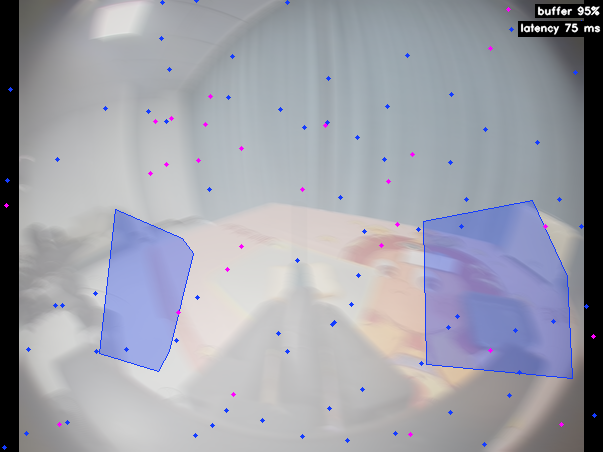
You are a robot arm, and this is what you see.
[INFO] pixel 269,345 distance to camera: 5.8 cm
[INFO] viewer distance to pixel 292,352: 5.7 cm
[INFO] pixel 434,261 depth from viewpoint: 23.6 cm
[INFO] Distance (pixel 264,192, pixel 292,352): 157.2 cm
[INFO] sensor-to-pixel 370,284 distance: 22.6 cm
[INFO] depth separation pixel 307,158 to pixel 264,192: 42.7 cm
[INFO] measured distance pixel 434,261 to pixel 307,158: 106.5 cm
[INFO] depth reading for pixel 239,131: 145.7 cm
